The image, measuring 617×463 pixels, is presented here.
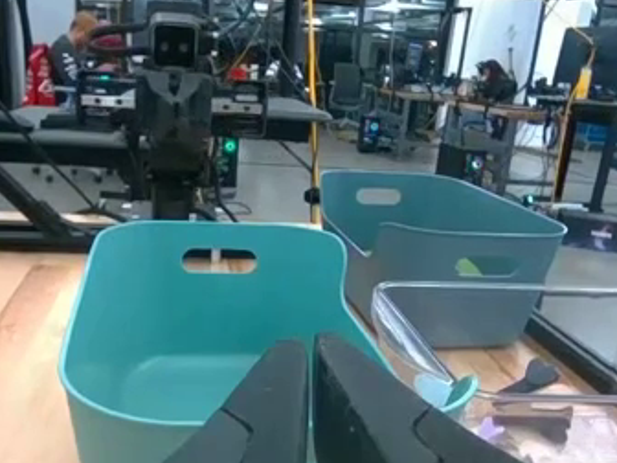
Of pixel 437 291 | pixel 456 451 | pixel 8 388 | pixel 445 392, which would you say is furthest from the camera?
pixel 437 291

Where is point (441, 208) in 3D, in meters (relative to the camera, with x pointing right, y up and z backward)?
(0.162, 0.028, -0.756)

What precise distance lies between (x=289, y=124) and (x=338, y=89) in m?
4.243

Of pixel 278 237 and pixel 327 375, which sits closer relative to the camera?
pixel 327 375

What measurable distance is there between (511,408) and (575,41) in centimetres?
404.3

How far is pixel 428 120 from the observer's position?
5256 millimetres

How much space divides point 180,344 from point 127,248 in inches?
3.86

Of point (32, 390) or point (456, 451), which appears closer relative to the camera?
point (456, 451)

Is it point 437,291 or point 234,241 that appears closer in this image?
point 234,241

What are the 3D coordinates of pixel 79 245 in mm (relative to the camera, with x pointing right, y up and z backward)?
(-287, -17, -721)

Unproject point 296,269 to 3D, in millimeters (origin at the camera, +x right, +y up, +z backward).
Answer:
(-11, -30, -478)

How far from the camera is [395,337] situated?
14.15 inches

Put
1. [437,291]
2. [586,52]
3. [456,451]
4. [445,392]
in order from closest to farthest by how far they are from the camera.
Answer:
[456,451] → [445,392] → [437,291] → [586,52]

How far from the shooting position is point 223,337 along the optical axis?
48.7 centimetres

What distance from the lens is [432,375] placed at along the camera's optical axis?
12.20 inches

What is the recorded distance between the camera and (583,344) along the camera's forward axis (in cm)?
57.1

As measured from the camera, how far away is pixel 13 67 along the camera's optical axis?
525.5 centimetres

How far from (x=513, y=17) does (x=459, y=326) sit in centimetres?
531.1

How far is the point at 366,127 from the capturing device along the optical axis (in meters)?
5.192

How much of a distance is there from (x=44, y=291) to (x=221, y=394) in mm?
273

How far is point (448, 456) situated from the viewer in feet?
0.206

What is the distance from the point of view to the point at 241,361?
0.489 meters

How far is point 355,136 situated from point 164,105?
16.033ft
